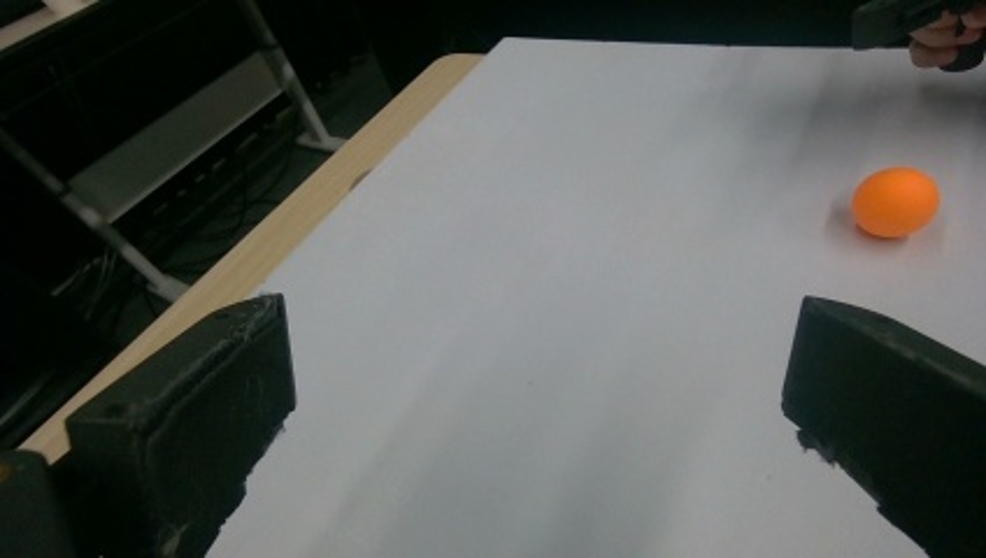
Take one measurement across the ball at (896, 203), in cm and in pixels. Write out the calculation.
True size ~ 3.9 cm
Opposite edges: (896, 168), (896, 238)
Size in the image = 238 - 168 = 70 px
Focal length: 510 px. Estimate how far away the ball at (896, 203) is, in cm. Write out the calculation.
Depth = focal length * true size / size in the image = 510 * 3.9 / 70 = 28.4 cm
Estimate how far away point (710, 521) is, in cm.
22.3
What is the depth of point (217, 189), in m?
1.86
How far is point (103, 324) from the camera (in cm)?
148.2
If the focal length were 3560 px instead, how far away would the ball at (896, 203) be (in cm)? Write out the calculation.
Depth = focal length * true size / size in the image = 3560 * 3.9 / 70 = 198.3 cm
